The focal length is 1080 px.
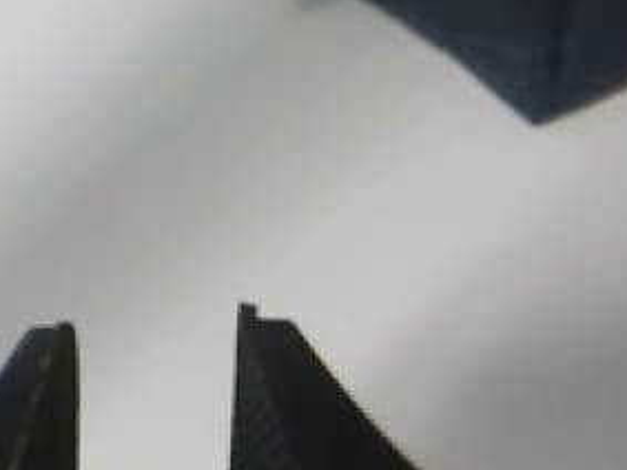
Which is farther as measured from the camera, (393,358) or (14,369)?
(393,358)

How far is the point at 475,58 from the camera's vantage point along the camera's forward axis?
225 millimetres

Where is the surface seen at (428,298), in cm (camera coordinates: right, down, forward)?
(2.3, 1.3, 22.8)

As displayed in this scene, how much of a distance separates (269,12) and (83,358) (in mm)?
94

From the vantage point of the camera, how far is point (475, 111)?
0.792 feet

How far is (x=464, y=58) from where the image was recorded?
22.8cm

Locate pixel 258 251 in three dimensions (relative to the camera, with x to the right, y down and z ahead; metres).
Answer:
(-0.012, 0.004, 0.241)

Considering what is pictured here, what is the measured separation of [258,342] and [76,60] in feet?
0.594

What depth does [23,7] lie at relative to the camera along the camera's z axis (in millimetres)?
284

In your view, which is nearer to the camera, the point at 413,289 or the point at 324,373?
the point at 324,373

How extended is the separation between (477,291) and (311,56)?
0.069m

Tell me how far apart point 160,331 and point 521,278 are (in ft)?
0.252

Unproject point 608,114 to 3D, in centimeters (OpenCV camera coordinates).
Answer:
(6.0, -2.5, 23.5)

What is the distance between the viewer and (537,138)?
0.236 metres

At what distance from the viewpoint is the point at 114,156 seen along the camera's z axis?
259 millimetres

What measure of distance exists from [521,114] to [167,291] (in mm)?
85

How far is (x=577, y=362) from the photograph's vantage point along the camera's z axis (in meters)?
0.218

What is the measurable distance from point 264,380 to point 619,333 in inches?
5.22

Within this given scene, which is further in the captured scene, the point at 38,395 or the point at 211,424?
the point at 211,424

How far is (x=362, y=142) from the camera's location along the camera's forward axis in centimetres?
24.5

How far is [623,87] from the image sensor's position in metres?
0.236
